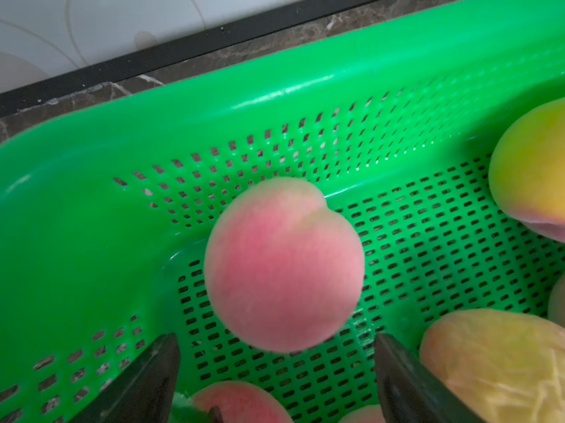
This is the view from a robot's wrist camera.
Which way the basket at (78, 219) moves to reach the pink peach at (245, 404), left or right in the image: right.
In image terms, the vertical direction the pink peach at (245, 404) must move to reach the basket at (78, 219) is up.
